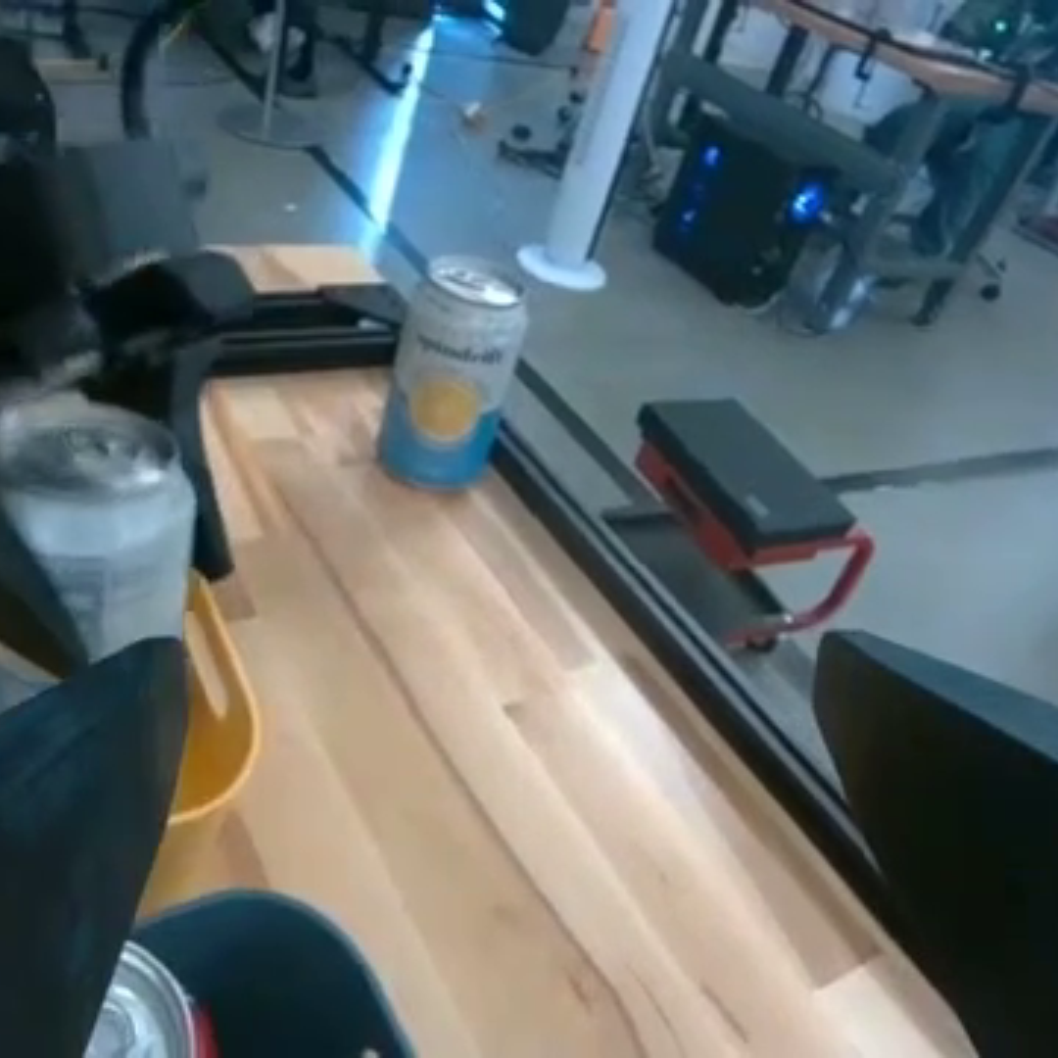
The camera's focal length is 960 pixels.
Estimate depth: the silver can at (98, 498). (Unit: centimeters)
roughly 26.7 cm
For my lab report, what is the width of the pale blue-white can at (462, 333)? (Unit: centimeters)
roughly 6.2 cm
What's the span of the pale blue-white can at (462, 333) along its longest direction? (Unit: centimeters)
roughly 12.9 cm
